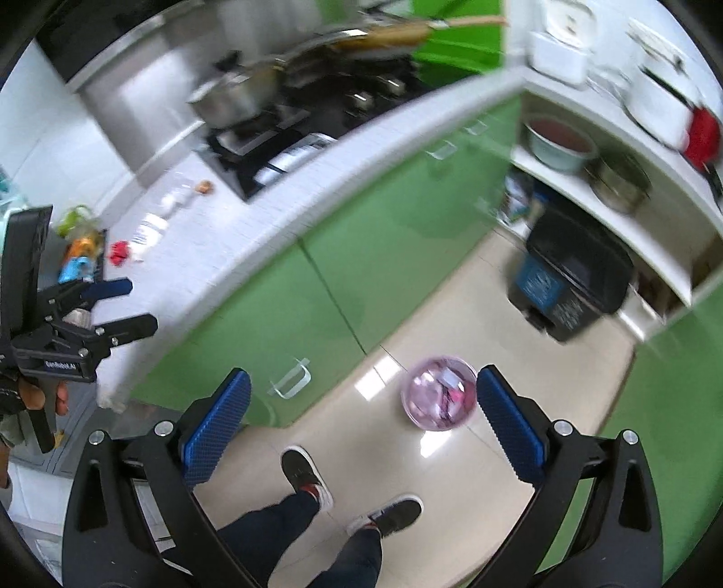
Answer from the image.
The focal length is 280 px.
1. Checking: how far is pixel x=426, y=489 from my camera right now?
Approx. 76.3 cm.
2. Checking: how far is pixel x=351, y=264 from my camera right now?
Approx. 55.4 cm.
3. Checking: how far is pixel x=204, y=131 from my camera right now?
Approx. 59.2 cm.
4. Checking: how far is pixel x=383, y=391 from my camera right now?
Approx. 96.7 cm.
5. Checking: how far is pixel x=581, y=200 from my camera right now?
Approx. 70.8 cm.
